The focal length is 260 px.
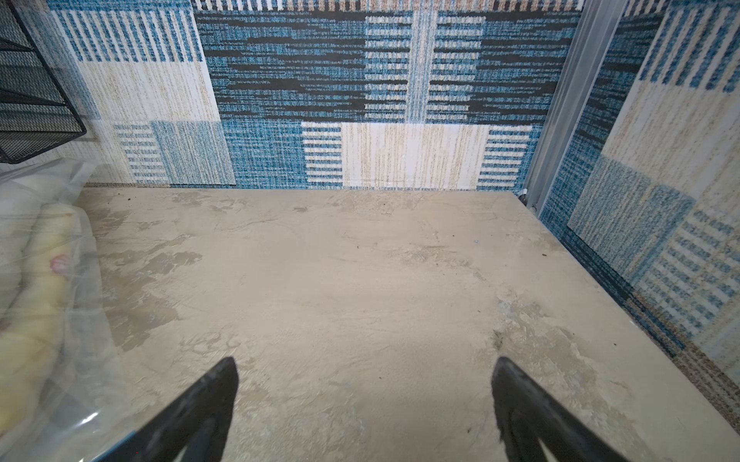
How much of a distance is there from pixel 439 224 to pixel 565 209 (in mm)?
222

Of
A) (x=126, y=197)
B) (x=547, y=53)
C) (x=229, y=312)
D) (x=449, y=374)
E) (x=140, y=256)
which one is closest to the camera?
(x=449, y=374)

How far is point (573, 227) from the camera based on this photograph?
0.41 metres

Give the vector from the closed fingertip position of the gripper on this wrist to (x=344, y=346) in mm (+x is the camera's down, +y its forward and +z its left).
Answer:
(48, 139, 20)

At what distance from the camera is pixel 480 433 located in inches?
7.20

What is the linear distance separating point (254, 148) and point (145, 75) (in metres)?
0.19

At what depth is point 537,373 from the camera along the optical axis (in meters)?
0.22

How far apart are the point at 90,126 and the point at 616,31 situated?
0.84 m

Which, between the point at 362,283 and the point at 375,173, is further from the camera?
the point at 375,173

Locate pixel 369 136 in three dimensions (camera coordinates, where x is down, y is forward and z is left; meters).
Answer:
(-0.153, 0.462, -0.007)

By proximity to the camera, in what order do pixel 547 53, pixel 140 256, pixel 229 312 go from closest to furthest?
pixel 229 312 → pixel 140 256 → pixel 547 53

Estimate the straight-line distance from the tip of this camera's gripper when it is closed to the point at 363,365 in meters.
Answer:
0.14

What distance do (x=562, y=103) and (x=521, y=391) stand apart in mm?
466

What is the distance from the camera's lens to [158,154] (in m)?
0.49

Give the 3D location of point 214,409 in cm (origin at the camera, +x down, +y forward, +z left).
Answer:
(5.3, 8.2, 4.8)

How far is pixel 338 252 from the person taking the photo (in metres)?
0.34

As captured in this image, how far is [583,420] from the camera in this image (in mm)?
189

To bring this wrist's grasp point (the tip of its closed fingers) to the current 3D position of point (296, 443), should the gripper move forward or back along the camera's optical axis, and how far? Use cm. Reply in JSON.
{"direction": "forward", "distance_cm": 8.3}

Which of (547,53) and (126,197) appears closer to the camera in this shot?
(547,53)

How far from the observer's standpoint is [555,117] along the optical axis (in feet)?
1.35

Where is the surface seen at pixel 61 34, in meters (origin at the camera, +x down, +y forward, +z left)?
(-0.281, 0.400, 0.471)

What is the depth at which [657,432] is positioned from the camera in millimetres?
184

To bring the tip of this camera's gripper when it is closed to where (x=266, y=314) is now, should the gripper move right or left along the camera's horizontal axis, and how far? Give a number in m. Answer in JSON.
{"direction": "left", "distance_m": 0.101}

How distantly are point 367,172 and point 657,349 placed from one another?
42.2 cm

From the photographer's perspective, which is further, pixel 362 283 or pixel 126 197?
pixel 126 197

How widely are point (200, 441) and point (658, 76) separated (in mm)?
477

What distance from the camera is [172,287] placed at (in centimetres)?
29.0
